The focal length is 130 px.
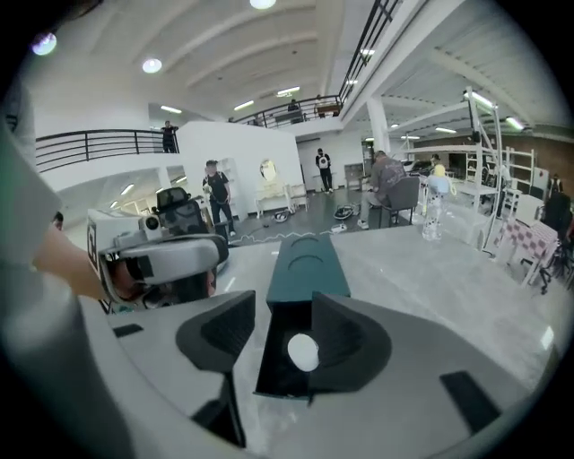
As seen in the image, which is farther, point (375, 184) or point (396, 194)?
point (375, 184)

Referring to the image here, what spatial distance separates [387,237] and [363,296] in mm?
283

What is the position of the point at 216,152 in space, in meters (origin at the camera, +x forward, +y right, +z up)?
(3.545, -2.068, 2.193)

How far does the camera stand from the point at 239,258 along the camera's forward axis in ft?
1.65

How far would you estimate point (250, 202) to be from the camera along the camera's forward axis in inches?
164.94

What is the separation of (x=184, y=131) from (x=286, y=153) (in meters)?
3.62

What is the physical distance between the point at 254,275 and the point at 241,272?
55 millimetres

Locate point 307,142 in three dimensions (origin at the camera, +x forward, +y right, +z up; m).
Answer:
(5.204, 0.951, 3.516)

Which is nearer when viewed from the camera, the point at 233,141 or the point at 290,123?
the point at 233,141

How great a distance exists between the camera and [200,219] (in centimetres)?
140.9

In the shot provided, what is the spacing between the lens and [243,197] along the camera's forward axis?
416.1 centimetres

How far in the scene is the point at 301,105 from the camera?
4.16 metres

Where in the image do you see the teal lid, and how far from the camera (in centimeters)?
(308, 264), 29.7 centimeters

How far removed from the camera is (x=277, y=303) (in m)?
0.22

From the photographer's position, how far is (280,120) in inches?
175.55

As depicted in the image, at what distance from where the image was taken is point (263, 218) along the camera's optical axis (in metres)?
3.81

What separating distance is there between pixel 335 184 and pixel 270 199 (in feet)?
11.27

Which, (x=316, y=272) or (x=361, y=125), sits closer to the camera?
(x=316, y=272)

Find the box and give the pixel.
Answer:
[273,372]
